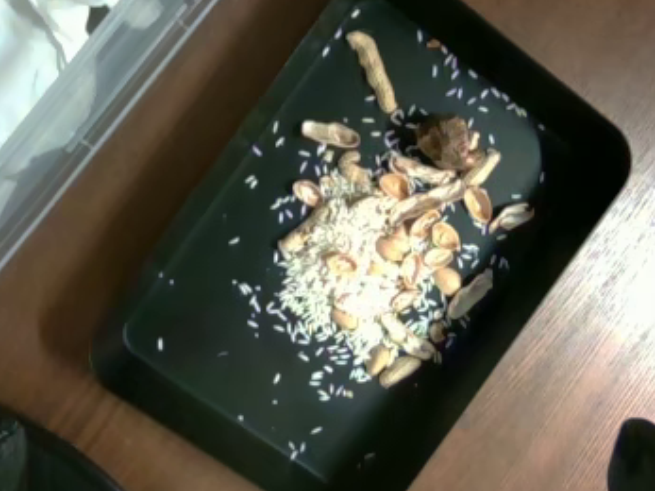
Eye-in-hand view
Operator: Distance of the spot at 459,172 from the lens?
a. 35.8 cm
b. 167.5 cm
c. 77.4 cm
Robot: a. 35.8 cm
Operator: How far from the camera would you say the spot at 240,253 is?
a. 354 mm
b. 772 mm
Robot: a. 354 mm
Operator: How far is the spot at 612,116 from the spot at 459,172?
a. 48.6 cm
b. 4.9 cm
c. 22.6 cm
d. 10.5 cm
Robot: d. 10.5 cm
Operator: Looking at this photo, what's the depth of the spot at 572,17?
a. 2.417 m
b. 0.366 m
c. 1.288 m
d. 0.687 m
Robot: b. 0.366 m
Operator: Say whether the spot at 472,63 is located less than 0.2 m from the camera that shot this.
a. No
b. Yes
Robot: a. No
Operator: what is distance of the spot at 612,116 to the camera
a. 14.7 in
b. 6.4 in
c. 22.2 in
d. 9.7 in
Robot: a. 14.7 in
